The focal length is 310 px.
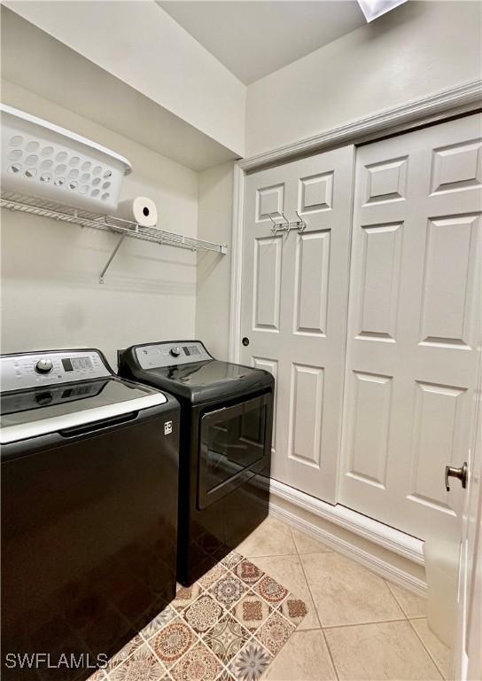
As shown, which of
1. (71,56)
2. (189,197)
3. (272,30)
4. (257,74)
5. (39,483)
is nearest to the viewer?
(39,483)

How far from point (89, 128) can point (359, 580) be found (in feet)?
8.81

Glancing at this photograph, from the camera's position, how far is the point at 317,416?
5.82 ft

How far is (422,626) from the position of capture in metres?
1.28

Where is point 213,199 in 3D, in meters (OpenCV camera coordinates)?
(-0.19, -0.99, 2.16)

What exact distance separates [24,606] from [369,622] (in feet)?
4.26

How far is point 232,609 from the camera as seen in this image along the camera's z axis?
132 centimetres

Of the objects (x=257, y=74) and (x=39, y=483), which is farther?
(x=257, y=74)

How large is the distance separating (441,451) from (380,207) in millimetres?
1201

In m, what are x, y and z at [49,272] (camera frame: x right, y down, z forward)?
(-0.96, -0.34, 1.55)

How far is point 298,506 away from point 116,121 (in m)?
2.38

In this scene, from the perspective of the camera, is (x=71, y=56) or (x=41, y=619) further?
(x=71, y=56)

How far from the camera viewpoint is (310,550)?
5.54 feet

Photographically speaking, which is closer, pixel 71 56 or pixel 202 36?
pixel 71 56

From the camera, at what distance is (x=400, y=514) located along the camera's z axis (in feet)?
5.05

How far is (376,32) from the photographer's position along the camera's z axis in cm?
148

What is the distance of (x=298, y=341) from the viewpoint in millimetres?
1818

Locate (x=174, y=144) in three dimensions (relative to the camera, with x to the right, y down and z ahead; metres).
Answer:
(-0.40, -1.18, 1.87)

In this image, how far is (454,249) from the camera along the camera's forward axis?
1354 millimetres

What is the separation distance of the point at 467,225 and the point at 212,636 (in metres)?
1.97

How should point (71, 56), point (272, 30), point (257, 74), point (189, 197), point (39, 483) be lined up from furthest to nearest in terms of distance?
1. point (189, 197)
2. point (257, 74)
3. point (272, 30)
4. point (71, 56)
5. point (39, 483)

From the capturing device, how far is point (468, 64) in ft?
4.15

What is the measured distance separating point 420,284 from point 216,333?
1.29 meters
